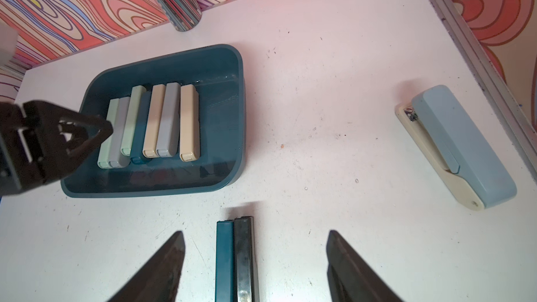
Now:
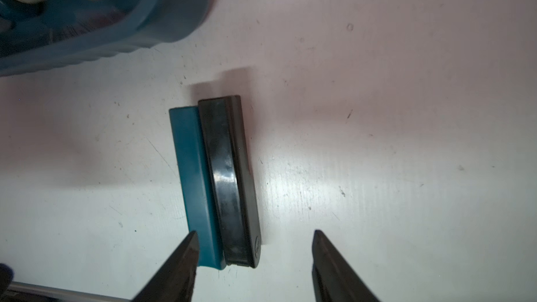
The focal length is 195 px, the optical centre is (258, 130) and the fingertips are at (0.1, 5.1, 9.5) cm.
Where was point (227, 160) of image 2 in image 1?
[246, 254]
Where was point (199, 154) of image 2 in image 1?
[230, 250]
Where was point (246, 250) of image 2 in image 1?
out of view
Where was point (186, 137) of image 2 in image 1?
[224, 239]
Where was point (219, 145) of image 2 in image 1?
[242, 244]
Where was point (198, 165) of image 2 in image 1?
[228, 257]
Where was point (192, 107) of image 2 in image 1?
[230, 221]
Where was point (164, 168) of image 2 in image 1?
[199, 261]
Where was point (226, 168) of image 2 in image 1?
[245, 260]
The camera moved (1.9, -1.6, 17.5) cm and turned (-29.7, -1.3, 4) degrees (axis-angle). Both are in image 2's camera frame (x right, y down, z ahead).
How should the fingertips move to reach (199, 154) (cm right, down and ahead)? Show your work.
In image 1: (230, 250)
Lens distortion: small
Corrected for the turn = (230, 250) rotated by (29.7, 1.3, -4) degrees = (242, 138)
Disparity in x = 242 − 199 = 43 px
Pixels from centre = 242 − 258 = -16 px
Depth = (focal length × move right − pixels from centre × move ahead) ÷ disparity = (195 × 1.9 − (-16) × 17.5) ÷ 43 = (370.5 − (-280)) ÷ 43 = 650.5 ÷ 43 = 15.1 cm
Right of the camera ≈ -4.5 cm
Down from the camera ≈ 1.7 cm
From the fingertips = (right, down, depth) − fingertips = (-4.5, 1.7, 15.1) − (0.1, 5.1, 9.5) = (-4.6, -3.4, 5.6) cm
Between the fingers? no
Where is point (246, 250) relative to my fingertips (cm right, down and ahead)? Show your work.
In image 1: out of view, so can't triangulate
Estimated depth ≈ 16.3 cm
Right of the camera ≈ -1.0 cm
Down from the camera ≈ 9.3 cm
From the fingertips = (right, down, depth) − fingertips = (-1.0, 9.3, 16.3) − (0.1, 5.1, 9.5) = (-1.1, 4.2, 6.8) cm
Between the fingers? no
